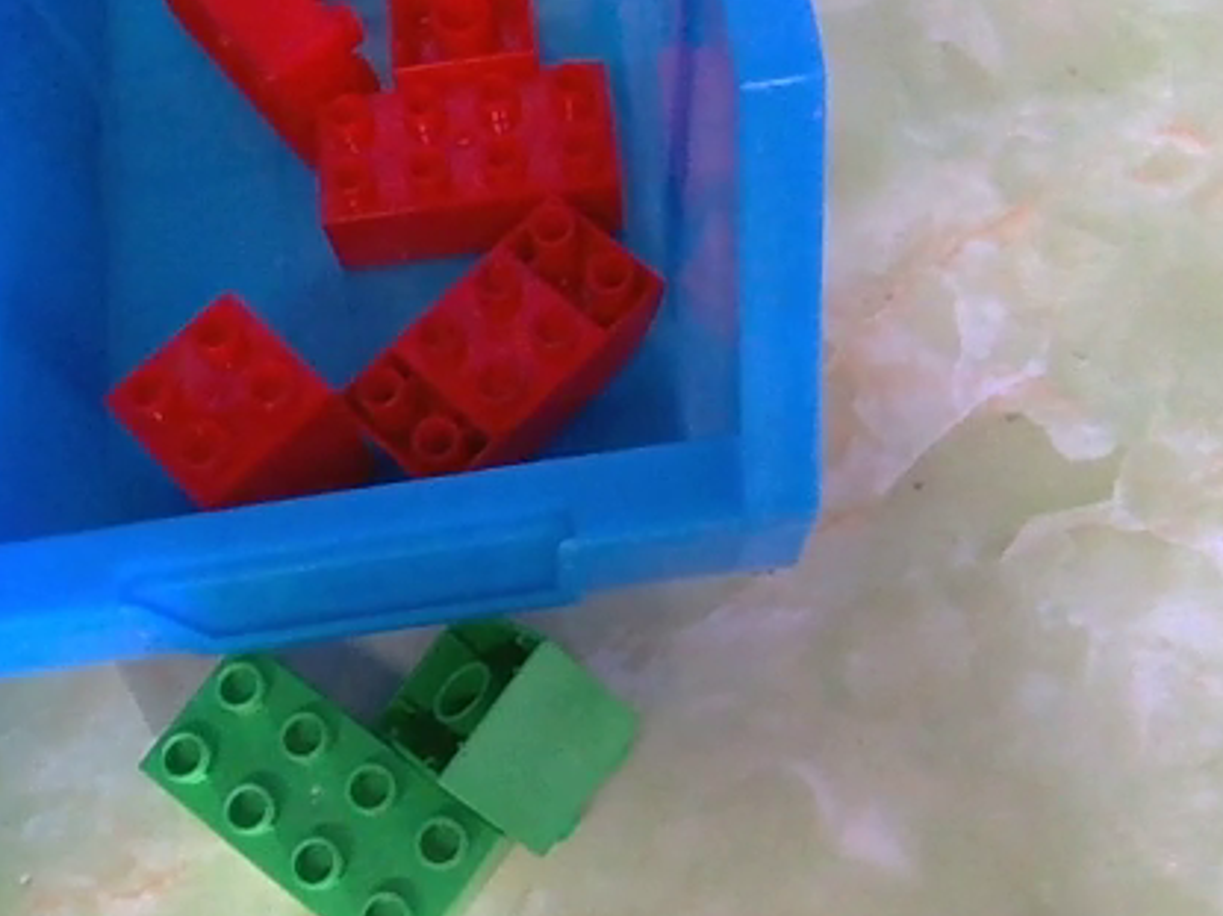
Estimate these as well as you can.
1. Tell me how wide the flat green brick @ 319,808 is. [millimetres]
I'd estimate 31 millimetres.
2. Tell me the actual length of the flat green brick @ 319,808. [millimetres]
That's around 64 millimetres.
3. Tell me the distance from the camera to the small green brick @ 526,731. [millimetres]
It's 203 millimetres away.
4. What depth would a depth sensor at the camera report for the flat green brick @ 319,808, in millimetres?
Roughly 209 millimetres from the viewpoint.
